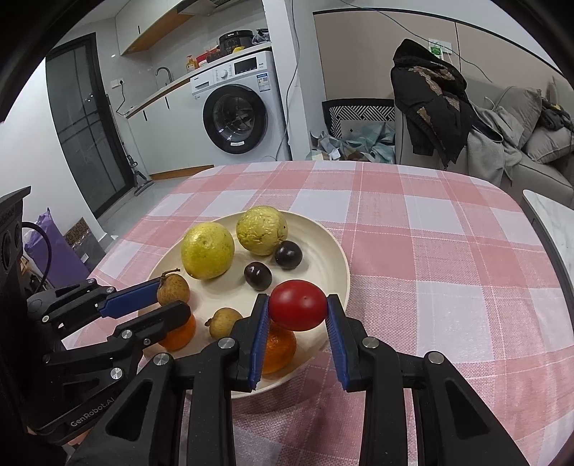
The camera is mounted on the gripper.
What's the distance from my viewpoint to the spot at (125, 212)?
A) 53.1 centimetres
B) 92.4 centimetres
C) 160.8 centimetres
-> C) 160.8 centimetres
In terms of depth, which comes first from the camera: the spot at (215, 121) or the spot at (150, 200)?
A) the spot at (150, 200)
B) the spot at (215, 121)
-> B) the spot at (215, 121)
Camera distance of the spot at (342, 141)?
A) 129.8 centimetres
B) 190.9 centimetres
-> A) 129.8 centimetres
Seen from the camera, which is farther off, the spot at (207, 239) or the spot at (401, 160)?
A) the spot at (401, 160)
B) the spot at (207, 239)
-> A) the spot at (401, 160)
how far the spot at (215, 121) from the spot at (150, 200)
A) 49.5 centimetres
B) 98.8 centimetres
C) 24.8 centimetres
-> B) 98.8 centimetres
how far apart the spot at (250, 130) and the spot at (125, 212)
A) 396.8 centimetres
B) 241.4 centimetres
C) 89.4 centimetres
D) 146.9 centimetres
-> D) 146.9 centimetres
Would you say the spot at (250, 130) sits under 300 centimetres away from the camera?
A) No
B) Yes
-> B) Yes
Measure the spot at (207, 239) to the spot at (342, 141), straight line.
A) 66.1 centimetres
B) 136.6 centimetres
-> B) 136.6 centimetres
